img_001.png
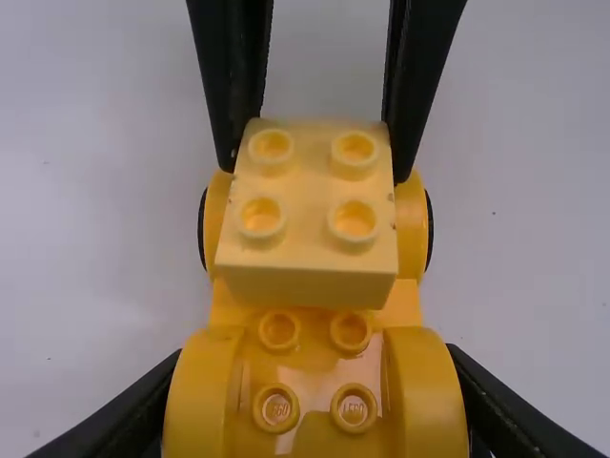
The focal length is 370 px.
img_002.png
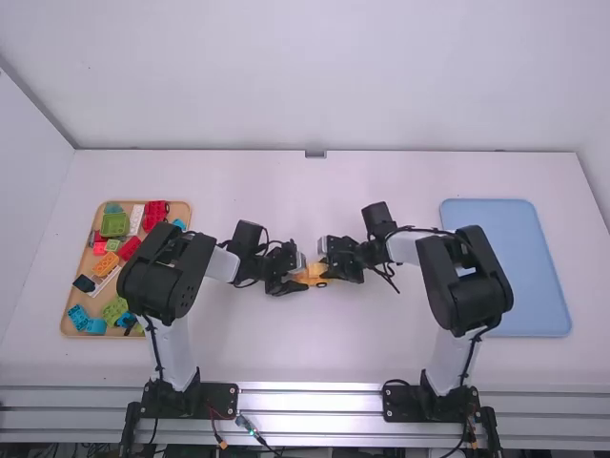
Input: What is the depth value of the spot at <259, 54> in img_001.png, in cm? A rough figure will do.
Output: 9 cm
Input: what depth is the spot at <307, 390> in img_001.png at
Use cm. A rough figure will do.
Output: 8 cm
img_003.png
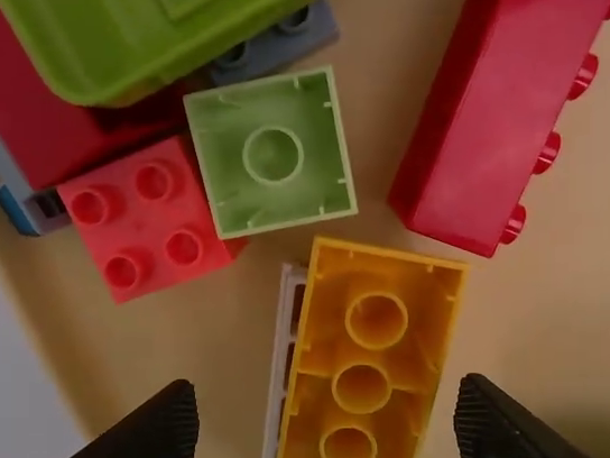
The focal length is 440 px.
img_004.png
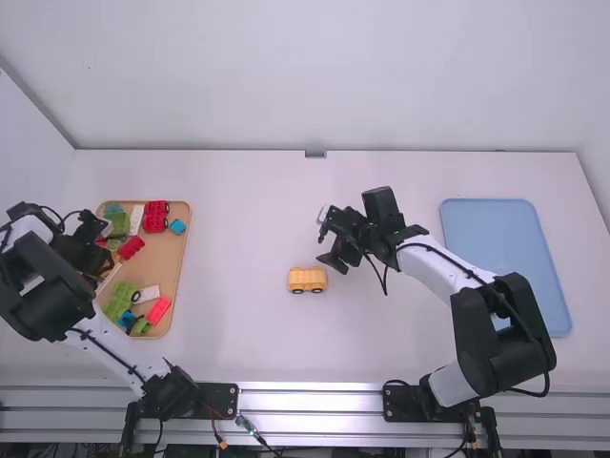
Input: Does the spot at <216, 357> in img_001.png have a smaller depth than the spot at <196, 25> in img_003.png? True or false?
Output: true
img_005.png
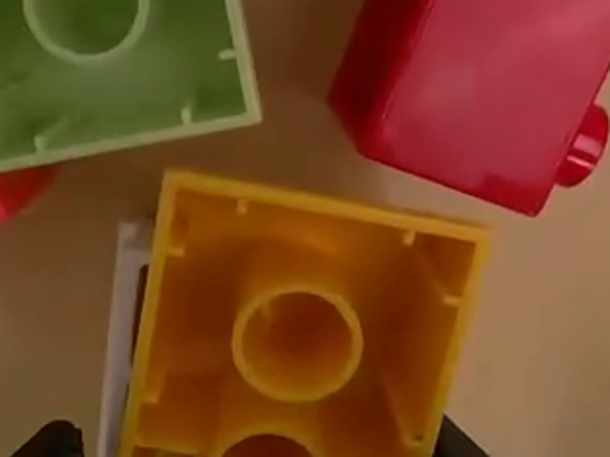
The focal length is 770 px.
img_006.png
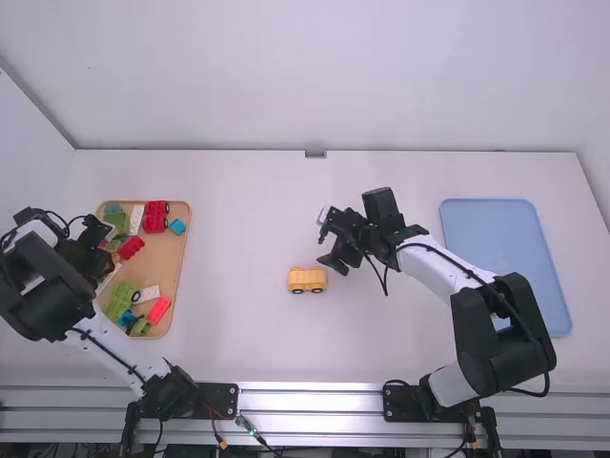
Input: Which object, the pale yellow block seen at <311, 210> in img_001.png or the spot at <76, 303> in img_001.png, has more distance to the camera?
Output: the spot at <76, 303> in img_001.png
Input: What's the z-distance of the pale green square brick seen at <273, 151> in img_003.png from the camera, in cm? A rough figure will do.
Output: 10 cm
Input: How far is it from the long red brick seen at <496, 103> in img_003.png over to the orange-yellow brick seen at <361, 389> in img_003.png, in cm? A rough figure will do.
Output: 7 cm
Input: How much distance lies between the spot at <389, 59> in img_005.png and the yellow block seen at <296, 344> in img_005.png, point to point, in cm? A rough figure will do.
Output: 3 cm
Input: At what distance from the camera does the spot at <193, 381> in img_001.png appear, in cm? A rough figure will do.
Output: 7 cm
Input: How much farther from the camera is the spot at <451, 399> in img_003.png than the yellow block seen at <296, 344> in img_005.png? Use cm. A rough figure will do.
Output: 5 cm
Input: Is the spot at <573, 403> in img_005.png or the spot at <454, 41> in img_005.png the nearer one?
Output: the spot at <454, 41> in img_005.png
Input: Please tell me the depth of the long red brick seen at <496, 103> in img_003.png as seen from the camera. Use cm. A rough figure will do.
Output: 8 cm
